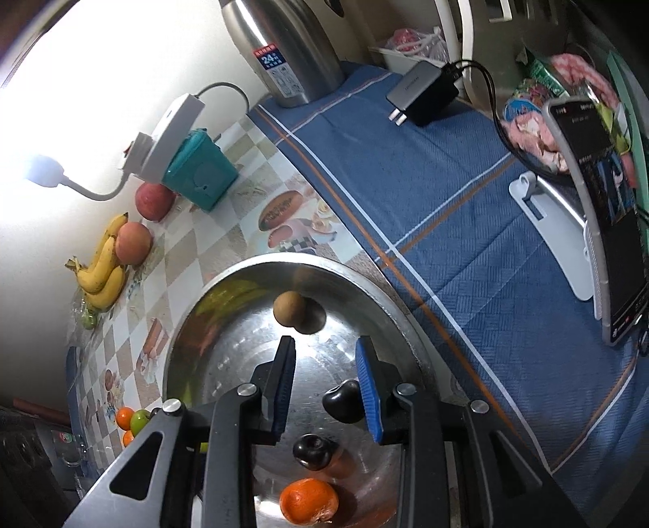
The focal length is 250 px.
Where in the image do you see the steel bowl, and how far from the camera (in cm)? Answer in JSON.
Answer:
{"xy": [227, 284], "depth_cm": 20.0}

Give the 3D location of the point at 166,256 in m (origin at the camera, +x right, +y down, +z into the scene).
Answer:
(-0.228, -0.033, 0.311)

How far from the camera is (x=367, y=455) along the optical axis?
0.14 meters

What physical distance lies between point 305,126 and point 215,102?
0.22 meters

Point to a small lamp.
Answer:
(41, 173)

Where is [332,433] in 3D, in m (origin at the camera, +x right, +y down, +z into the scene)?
(0.007, 0.110, 0.152)

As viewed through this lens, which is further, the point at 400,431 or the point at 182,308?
the point at 182,308

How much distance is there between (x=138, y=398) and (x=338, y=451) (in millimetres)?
301

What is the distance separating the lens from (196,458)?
0.187 ft

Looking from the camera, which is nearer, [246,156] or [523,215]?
[523,215]

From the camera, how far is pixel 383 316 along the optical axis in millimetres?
139

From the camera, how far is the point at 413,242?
0.18 metres

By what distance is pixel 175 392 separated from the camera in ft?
0.63

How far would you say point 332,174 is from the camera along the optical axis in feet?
0.76

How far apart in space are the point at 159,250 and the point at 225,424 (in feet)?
1.20

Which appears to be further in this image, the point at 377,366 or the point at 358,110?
the point at 358,110

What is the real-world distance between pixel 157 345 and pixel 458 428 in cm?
32.8

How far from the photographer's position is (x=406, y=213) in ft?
0.62

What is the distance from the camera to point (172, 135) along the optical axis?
20.9cm
